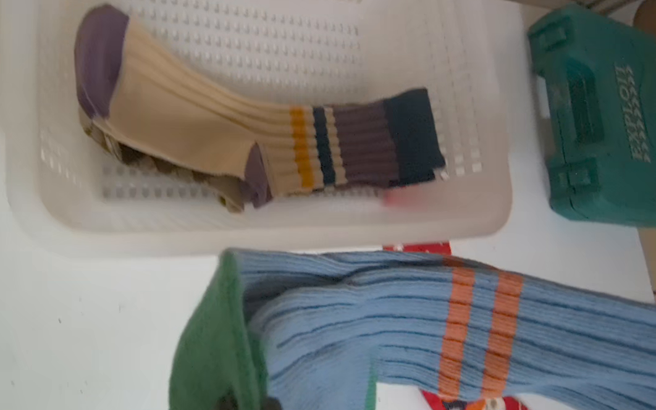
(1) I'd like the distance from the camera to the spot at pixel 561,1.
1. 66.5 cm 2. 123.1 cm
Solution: 1
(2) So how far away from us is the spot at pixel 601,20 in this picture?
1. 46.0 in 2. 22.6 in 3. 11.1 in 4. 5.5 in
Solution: 2
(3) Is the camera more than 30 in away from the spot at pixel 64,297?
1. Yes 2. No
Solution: 2
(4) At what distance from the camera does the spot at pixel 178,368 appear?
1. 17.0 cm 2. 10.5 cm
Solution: 2
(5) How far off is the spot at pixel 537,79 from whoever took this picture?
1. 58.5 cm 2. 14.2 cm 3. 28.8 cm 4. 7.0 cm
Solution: 1
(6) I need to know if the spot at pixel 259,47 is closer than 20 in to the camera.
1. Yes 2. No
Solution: 1
